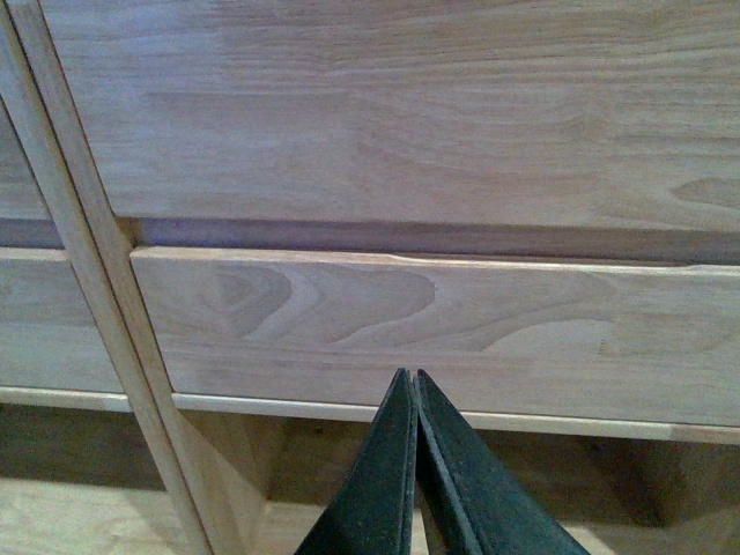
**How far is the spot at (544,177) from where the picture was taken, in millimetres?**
260 mm

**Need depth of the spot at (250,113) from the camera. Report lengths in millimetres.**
258 mm

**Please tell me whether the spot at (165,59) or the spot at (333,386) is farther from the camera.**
The spot at (333,386)

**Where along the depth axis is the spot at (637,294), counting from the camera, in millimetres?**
295 mm

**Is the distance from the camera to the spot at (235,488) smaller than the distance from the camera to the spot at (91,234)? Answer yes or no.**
No

